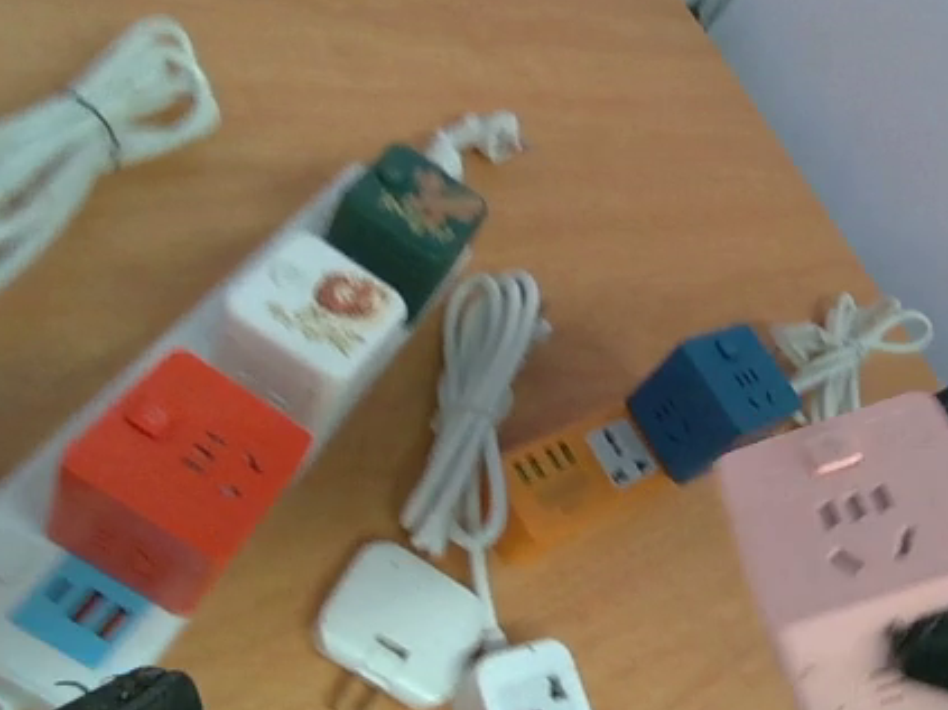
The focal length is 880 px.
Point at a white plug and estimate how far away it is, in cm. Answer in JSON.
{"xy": [402, 630], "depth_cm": 37.2}
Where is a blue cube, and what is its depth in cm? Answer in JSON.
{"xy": [713, 399], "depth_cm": 44.3}
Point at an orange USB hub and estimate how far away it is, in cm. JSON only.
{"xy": [559, 480], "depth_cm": 43.7}
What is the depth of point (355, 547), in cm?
39.7
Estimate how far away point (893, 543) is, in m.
0.20
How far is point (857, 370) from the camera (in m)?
0.64
